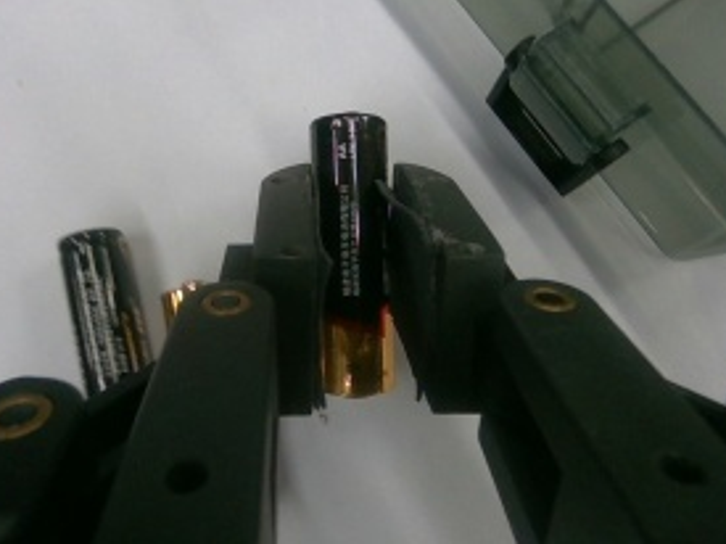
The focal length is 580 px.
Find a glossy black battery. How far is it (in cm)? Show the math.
Location: (104, 297)
Edges: (73, 315), (138, 302)
Size in pixels = √((138 - 73)² + (315 - 302)²) = 66 px
Real size ≈ 1.3 cm
Depth = focal length · real size / size in pixels = 580 · 1.3 / 66 = 11.4 cm
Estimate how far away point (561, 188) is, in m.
0.12
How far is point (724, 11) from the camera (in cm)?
12.6
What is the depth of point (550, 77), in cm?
9.8
